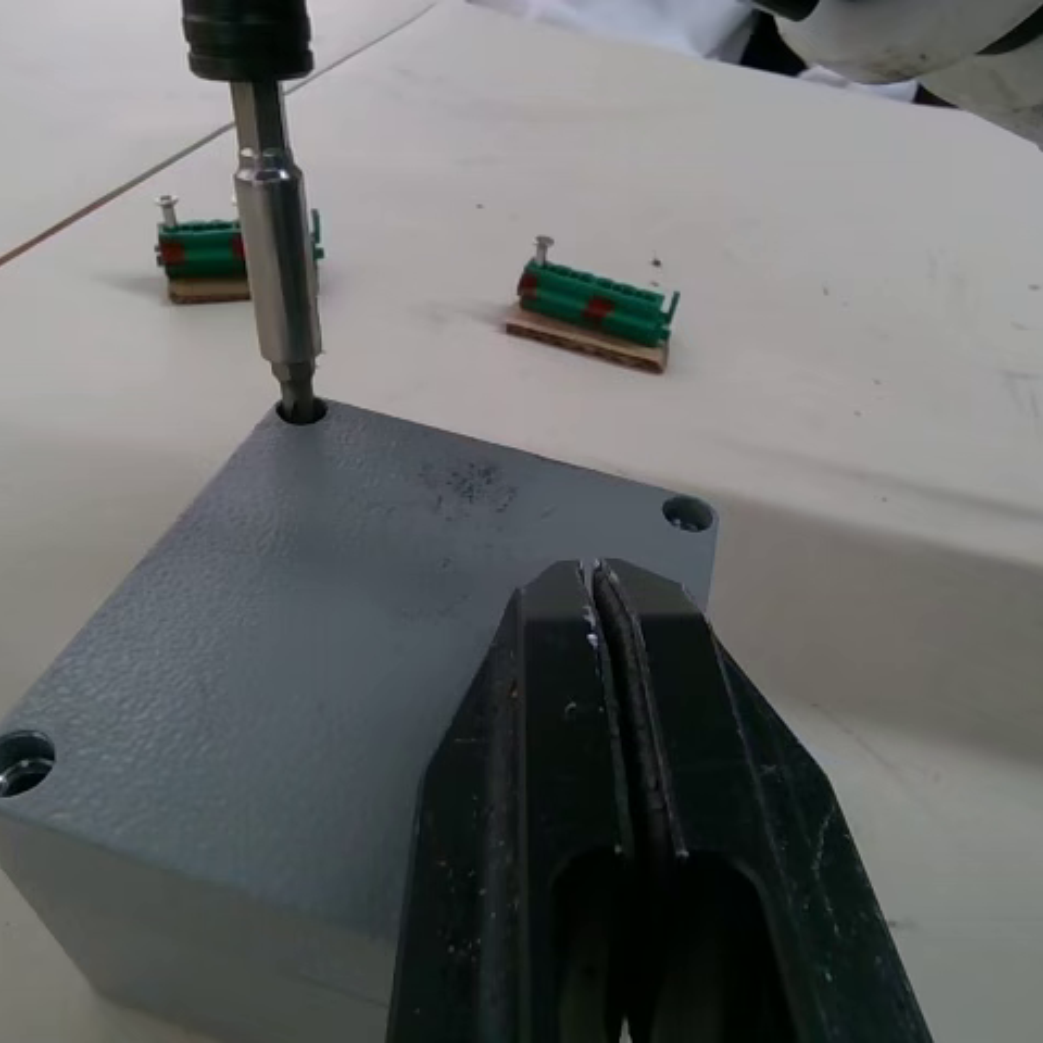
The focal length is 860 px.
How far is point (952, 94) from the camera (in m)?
0.153
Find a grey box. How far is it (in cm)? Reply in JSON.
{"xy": [209, 765], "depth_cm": 9.0}
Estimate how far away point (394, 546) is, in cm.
11.7
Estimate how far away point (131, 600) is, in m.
0.105
